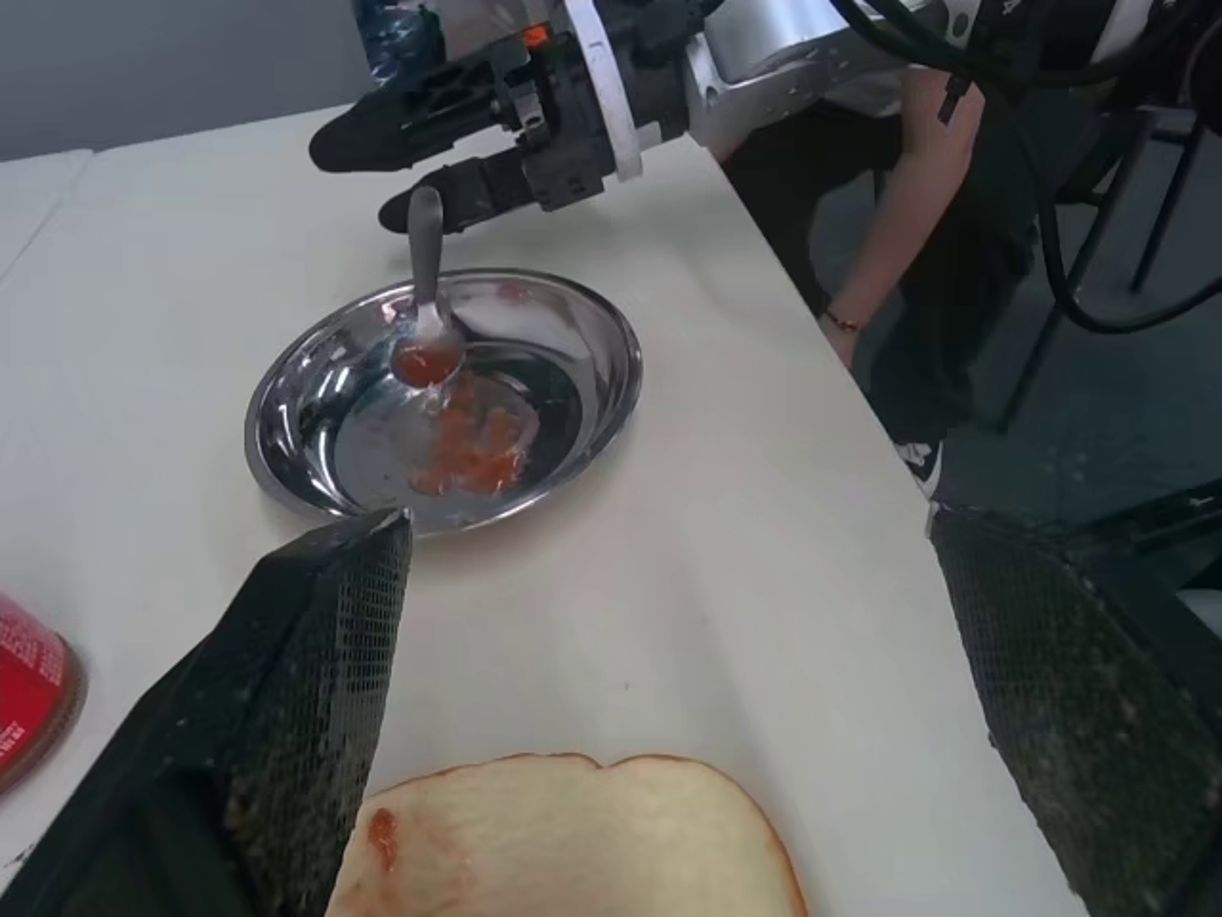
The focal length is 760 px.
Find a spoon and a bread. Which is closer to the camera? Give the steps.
Spoon: at (426, 358), depth ~ 29.6 cm
Bread: at (527, 835), depth ~ 16.8 cm
Compare the depths: 16.8 < 29.6
Closer: bread
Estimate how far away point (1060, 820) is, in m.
0.07
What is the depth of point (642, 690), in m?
0.20
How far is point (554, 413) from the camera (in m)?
0.28
